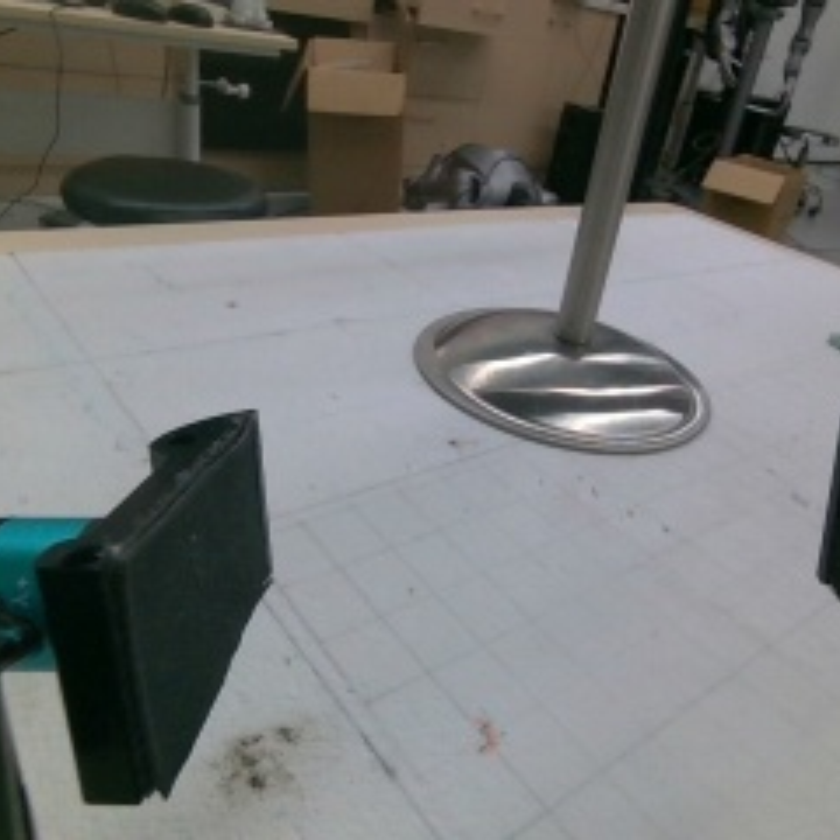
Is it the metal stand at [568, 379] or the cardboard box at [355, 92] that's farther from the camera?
I think the cardboard box.
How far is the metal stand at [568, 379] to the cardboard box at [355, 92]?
Around 81.4 inches, point to point.
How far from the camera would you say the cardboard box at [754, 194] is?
Estimated at 113.6 inches.
